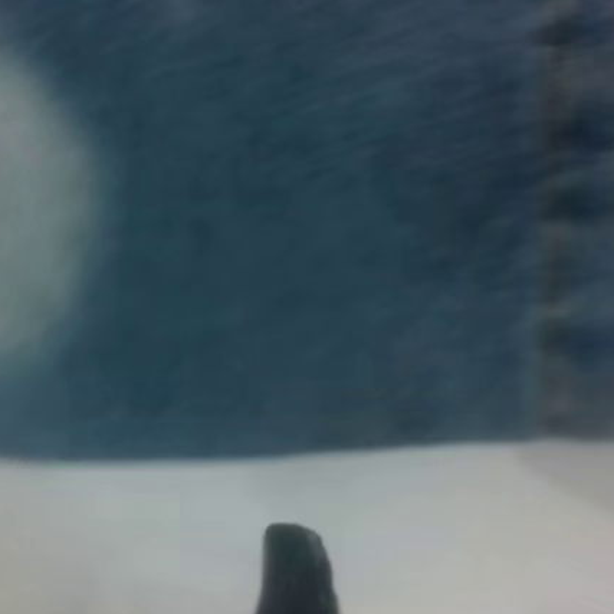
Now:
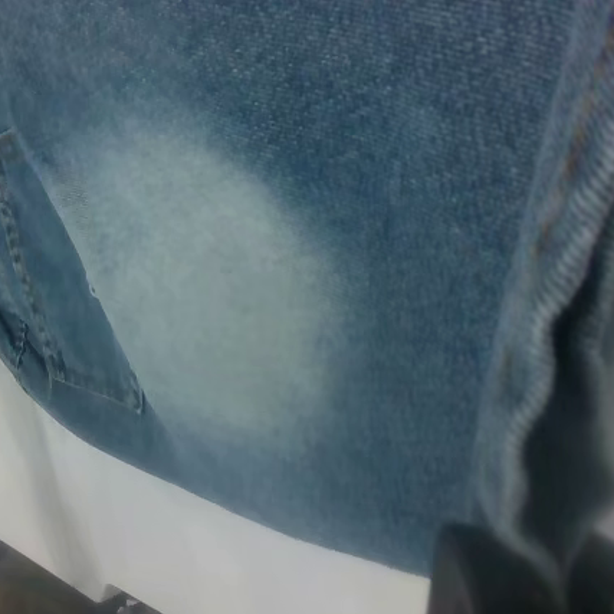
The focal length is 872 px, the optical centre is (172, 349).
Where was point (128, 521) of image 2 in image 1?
out of view
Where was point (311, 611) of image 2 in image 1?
[48, 561]
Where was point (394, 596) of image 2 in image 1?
[131, 524]
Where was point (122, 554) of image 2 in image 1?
out of view
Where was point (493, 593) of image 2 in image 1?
on the gripper
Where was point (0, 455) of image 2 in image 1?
out of view
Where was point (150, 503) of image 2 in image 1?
out of view
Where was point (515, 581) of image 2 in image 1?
on the gripper
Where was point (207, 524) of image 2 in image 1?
out of view
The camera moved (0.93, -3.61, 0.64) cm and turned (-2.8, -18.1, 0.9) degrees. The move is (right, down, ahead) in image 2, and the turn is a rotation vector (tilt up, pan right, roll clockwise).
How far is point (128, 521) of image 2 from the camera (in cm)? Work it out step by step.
In image 1: out of view, so can't triangulate
Depth ≈ 48.6 cm
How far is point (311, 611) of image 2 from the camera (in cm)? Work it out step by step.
In image 1: (48, 561)
Lens distortion: small
Corrected for the turn = (48, 561) rotated by (2.8, 18.1, -0.9) degrees = (329, 517)
Disparity in y = 517 - 611 = -94 px
Pixels from centre = 517 - 349 = 168 px
Depth = (focal length × move down - pixels from centre × move ahead) / disparity = (872 × (-3.61) - 168 × 0.64) / (-94) = (-3147.92 - 107.52) / (-94) = -3255.44 / (-94) = 34.6 cm
